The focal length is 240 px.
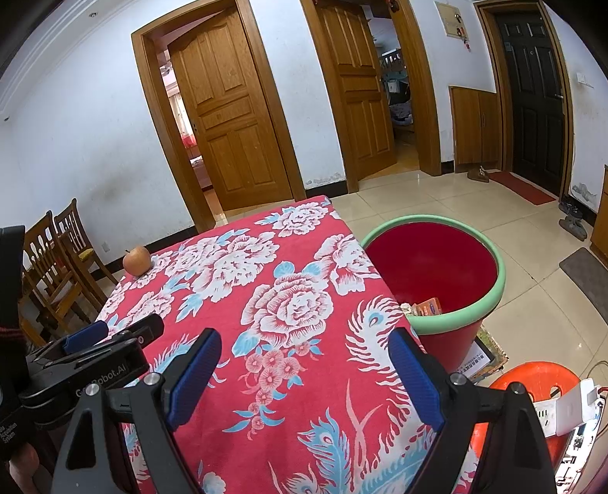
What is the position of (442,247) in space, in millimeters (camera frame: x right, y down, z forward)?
(260, -3, 396)

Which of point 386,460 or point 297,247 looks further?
point 297,247

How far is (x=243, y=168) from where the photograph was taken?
208.8 centimetres

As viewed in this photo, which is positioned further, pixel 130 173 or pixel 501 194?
pixel 130 173

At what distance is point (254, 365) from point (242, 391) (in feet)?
0.101

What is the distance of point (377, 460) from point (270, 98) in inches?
75.22

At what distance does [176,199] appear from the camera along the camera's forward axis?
179.8 centimetres

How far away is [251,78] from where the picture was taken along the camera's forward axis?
5.163 feet

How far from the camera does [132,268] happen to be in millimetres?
434

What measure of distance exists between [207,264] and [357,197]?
1650mm

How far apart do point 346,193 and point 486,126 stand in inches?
67.74

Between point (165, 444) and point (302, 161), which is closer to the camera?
point (165, 444)

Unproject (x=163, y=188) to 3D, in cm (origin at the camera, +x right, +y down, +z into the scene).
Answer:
(-117.9, -51.9, 172.4)

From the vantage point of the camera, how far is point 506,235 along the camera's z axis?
104.9 cm

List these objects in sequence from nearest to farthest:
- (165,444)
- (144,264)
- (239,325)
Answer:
1. (165,444)
2. (239,325)
3. (144,264)

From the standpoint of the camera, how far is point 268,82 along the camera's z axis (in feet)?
4.730

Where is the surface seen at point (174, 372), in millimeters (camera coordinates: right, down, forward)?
(-49, 46, 71)

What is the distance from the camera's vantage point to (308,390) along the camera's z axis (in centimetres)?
18.0

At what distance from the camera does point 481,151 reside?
182.9 centimetres

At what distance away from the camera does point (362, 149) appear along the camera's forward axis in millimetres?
2136

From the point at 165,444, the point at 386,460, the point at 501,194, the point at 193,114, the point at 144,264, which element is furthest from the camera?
the point at 193,114

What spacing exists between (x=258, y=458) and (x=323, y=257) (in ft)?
0.879

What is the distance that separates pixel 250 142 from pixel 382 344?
6.802 ft
